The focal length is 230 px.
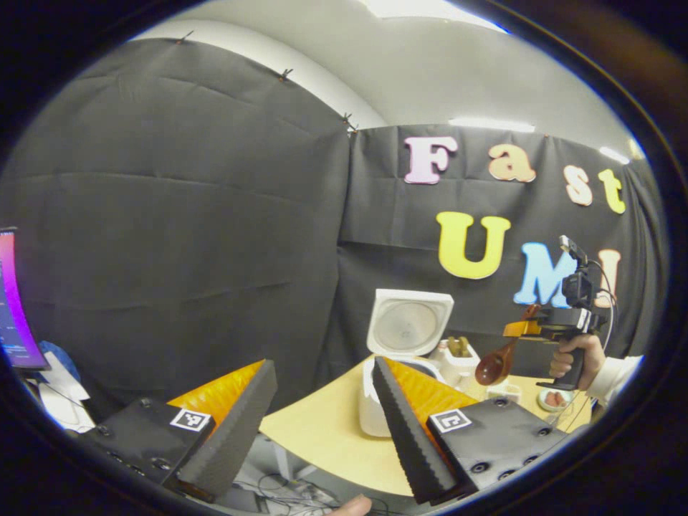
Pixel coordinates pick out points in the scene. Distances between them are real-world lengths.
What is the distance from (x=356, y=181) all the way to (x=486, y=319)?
1118 mm

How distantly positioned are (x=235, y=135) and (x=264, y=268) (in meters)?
0.612

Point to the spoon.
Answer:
(496, 366)

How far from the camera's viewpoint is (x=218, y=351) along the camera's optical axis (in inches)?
27.69

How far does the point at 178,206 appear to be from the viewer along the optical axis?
52.8 cm

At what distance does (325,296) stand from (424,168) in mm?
973

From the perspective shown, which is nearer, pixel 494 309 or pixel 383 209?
pixel 494 309

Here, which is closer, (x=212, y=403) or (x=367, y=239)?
(x=212, y=403)

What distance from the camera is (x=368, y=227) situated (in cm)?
124.0

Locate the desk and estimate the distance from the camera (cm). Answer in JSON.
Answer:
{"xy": [325, 429], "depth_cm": 48.5}

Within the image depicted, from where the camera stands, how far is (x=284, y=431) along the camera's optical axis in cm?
45.8

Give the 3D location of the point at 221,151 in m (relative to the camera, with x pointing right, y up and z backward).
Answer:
(-0.410, 0.420, -0.621)

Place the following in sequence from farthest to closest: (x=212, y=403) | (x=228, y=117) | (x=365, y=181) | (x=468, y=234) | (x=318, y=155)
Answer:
(x=365, y=181), (x=318, y=155), (x=468, y=234), (x=228, y=117), (x=212, y=403)

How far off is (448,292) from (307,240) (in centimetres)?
74.6

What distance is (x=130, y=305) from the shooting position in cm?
41.7

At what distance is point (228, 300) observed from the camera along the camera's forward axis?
2.430 ft

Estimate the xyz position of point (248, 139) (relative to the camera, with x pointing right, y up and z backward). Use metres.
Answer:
(-0.352, 0.519, -0.707)

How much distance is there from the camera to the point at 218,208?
0.661 m

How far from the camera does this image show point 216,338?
699 mm
